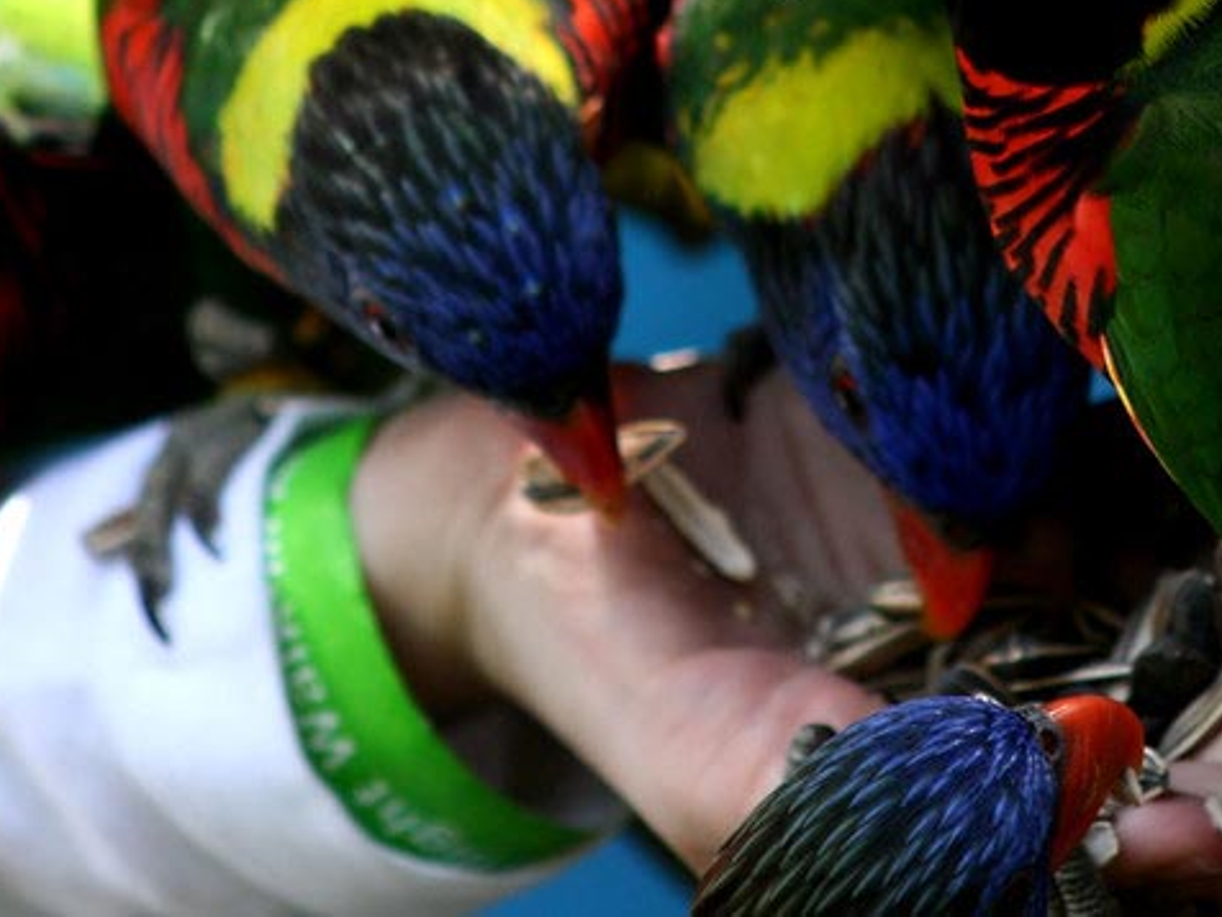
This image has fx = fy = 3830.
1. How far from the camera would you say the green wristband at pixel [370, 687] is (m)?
The camera is 0.488 meters from the green wristband at pixel [370, 687].
